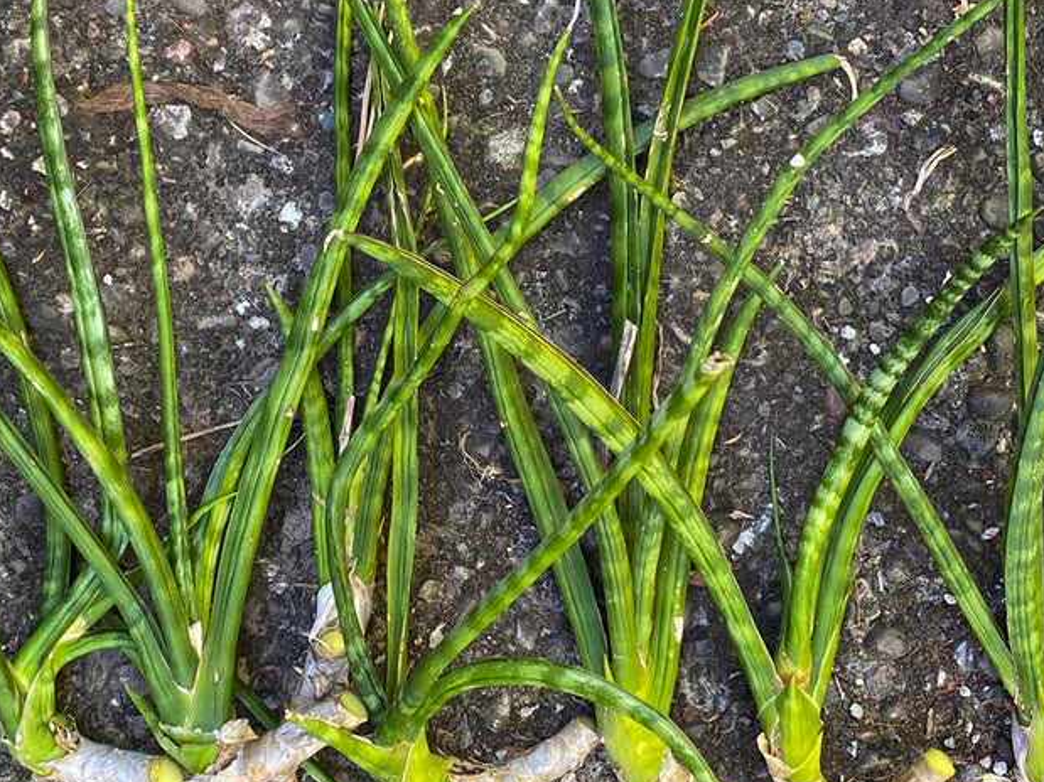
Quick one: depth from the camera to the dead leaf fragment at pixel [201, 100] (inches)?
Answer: About 19.1 in from the camera.
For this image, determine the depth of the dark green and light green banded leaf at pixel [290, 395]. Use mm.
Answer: Roughly 452 mm.
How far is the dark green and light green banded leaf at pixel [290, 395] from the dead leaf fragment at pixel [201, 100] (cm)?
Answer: Looks like 10.5 cm.
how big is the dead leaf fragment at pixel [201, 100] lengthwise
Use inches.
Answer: Best guess, 2.7 in.
